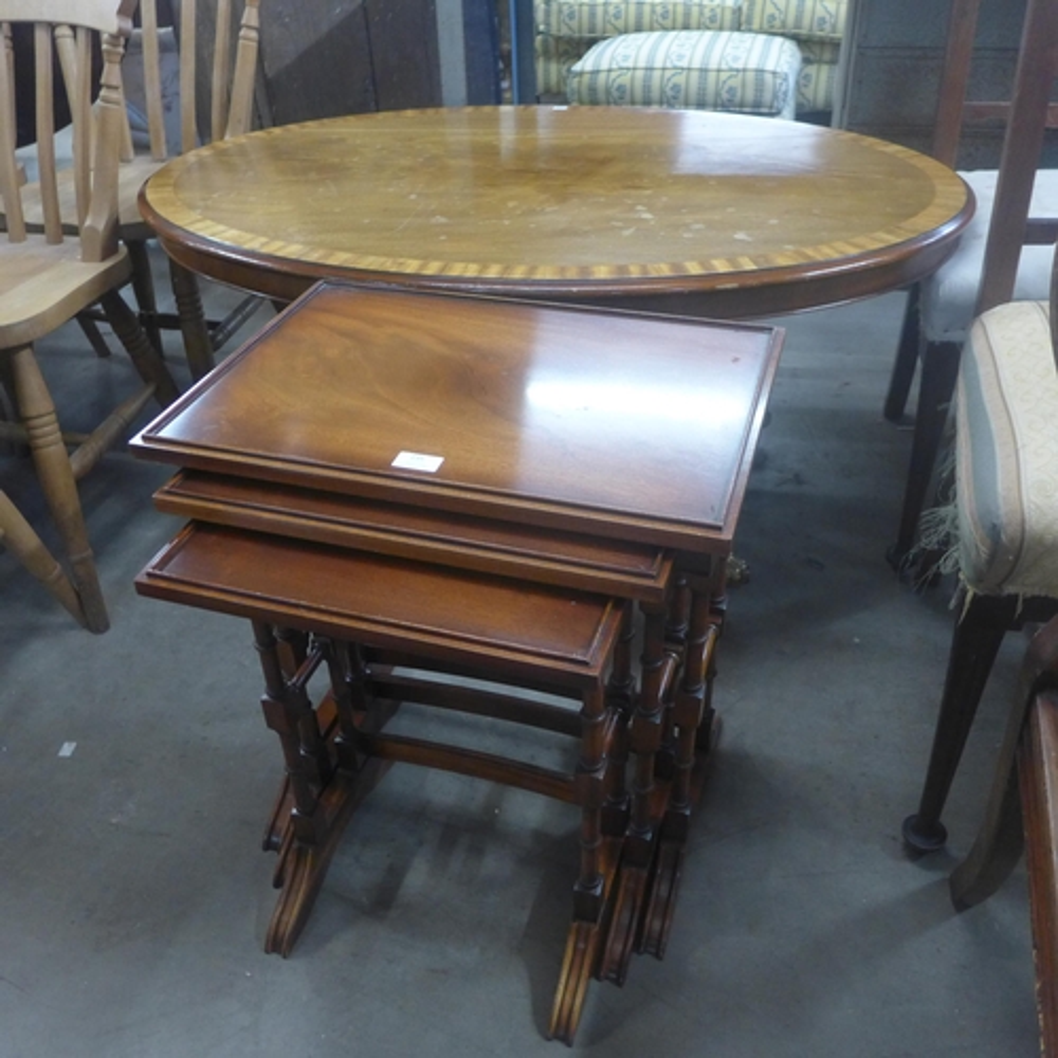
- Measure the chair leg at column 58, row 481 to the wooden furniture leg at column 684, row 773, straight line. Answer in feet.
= 3.1
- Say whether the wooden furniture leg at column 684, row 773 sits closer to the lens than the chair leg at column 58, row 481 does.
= Yes.
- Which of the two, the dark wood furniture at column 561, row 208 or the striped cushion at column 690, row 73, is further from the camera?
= striped cushion
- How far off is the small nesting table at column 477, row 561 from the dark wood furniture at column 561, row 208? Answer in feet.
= 2.1
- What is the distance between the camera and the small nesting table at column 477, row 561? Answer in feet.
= 4.3
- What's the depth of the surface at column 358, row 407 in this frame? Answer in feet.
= 4.6
